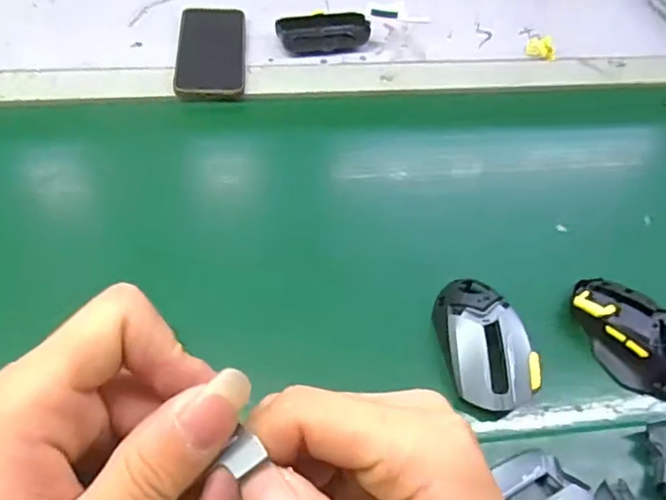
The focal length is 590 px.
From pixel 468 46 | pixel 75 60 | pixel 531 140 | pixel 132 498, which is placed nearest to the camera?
pixel 132 498

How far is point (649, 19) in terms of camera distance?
0.81 meters

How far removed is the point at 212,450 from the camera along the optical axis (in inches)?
6.32

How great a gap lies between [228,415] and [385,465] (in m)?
0.04

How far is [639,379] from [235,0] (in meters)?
0.63

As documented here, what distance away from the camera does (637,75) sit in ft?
2.41

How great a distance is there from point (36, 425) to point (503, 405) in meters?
0.37

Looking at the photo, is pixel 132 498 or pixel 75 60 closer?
pixel 132 498

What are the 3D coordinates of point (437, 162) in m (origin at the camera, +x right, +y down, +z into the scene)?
(0.106, -0.089, 0.611)

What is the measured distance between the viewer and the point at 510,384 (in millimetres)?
453

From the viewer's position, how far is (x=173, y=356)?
0.17 meters

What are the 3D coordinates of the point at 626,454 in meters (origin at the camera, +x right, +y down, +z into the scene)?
(0.220, 0.154, 0.455)

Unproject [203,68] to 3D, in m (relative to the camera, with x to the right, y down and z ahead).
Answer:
(-0.145, -0.203, 0.655)

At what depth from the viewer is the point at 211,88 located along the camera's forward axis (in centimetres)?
64.1

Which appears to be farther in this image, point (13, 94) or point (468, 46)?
point (468, 46)

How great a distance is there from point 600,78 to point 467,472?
2.228 feet

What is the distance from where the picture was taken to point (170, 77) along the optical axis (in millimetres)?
638

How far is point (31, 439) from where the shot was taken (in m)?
0.14

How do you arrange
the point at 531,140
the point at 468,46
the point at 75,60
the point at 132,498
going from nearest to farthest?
1. the point at 132,498
2. the point at 531,140
3. the point at 75,60
4. the point at 468,46

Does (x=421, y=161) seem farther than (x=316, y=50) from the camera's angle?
No

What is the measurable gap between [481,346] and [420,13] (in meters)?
0.50

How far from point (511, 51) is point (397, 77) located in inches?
6.22

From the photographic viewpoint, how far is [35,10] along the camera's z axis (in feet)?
2.31
